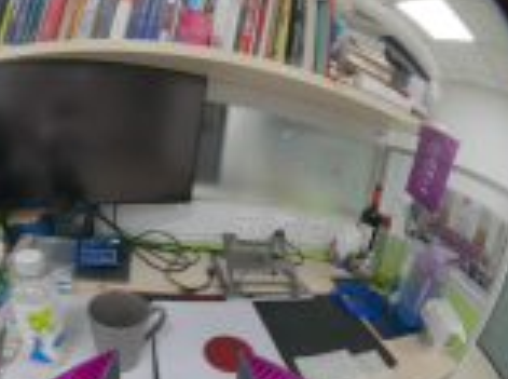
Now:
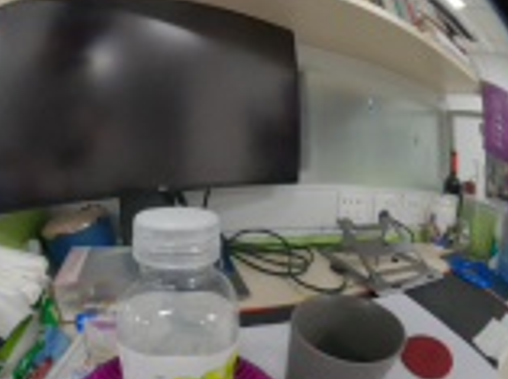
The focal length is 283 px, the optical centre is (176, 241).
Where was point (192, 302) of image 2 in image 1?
[28, 286]
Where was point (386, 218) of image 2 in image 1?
[278, 237]
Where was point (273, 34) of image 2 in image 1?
[187, 82]
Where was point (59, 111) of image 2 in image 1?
[16, 150]
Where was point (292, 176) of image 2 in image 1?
[187, 197]
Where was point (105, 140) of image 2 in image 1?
[44, 171]
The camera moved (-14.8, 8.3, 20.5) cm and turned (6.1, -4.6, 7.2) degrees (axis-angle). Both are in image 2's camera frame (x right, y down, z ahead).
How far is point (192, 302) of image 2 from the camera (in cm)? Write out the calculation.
Match in image 1: (28, 286)
Lens distortion: too large to triangulate
Depth ~ 10.2 cm
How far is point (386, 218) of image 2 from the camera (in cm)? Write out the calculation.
Match in image 1: (278, 237)
Lens distortion: too large to triangulate
Depth ~ 52.7 cm
